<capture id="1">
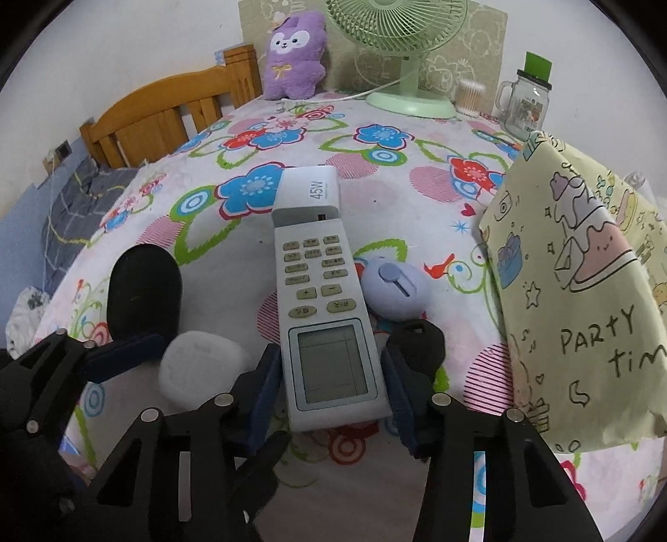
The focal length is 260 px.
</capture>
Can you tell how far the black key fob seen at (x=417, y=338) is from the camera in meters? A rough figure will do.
0.13 meters.
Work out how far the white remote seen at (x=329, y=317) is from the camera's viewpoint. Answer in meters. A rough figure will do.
0.12 meters.
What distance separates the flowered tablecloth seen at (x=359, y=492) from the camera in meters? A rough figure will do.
0.09 meters.
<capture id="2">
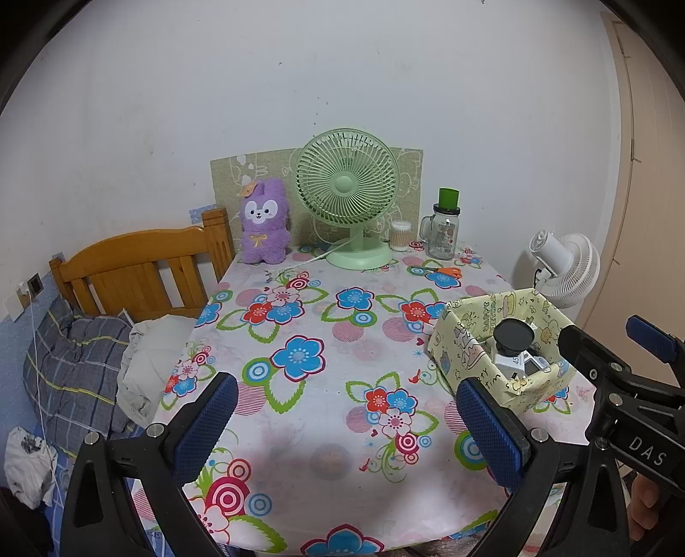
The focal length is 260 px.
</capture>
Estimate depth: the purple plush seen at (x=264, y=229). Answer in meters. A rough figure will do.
0.62 meters.
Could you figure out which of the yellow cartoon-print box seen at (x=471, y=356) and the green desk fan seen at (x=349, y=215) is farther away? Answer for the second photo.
The green desk fan.
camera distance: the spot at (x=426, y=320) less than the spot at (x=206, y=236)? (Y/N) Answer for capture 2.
Y.
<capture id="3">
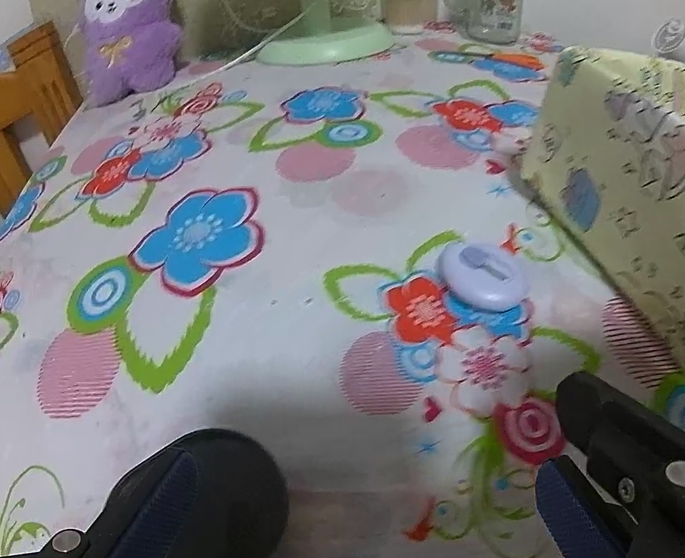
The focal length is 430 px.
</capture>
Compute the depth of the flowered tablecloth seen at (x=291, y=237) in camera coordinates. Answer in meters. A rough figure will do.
0.23 meters.
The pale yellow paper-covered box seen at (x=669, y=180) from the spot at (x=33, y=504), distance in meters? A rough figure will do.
0.31 meters.
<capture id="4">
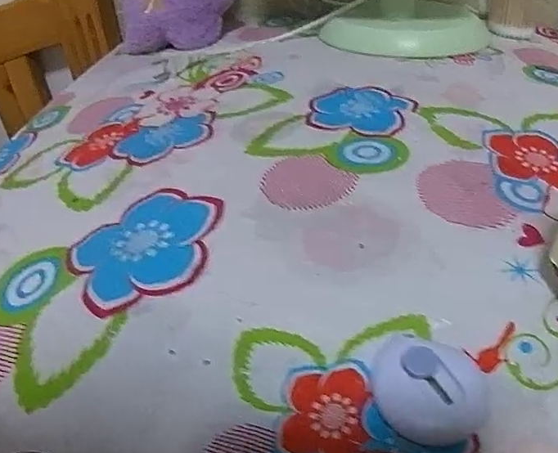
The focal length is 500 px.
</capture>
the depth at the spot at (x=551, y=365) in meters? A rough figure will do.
0.16 meters.
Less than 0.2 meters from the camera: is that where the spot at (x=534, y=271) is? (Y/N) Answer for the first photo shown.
Y.
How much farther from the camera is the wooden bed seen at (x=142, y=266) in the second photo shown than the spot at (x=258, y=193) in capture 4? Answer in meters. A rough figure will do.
0.41 meters.
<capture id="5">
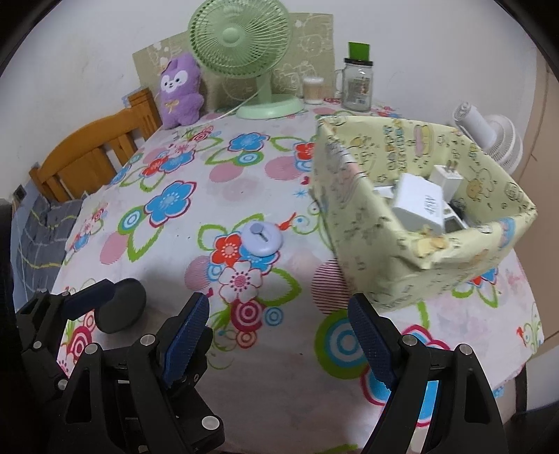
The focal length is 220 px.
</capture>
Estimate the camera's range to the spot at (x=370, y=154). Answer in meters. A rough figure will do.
0.20 meters.
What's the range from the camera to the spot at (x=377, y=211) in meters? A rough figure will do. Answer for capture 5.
0.10 meters.
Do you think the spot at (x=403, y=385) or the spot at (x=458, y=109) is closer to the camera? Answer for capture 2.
The spot at (x=403, y=385).
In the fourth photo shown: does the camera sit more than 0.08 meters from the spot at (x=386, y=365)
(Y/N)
Y.
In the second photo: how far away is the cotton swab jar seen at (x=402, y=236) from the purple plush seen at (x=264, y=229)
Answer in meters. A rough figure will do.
0.36 meters.
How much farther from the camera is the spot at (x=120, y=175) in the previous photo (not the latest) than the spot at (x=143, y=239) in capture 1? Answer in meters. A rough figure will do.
0.12 meters.
